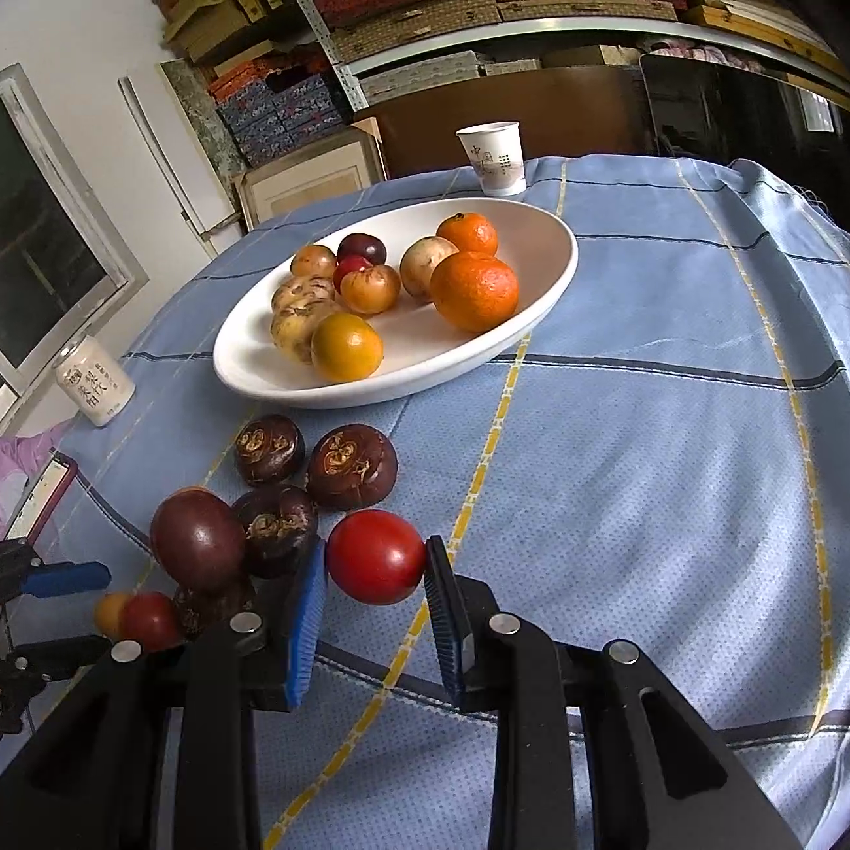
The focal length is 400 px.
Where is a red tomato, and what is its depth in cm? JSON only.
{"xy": [375, 553], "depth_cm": 10.9}
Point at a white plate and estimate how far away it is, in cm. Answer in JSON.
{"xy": [274, 373], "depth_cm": 25.4}
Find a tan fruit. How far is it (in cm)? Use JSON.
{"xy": [426, 252], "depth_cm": 22.6}
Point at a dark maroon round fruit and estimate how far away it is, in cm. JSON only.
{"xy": [194, 535], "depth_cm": 13.5}
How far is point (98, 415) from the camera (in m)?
0.35
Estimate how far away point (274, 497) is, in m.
0.17
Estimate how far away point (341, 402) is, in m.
0.19
